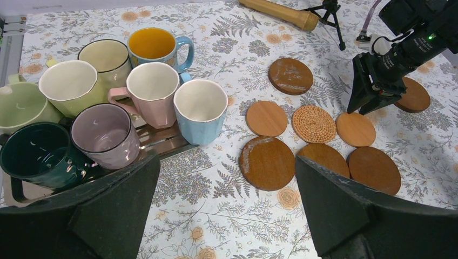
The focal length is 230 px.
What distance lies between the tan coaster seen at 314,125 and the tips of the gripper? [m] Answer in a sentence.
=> The Euclidean distance from the gripper fingertips to the tan coaster seen at 314,125 is 0.402 meters.
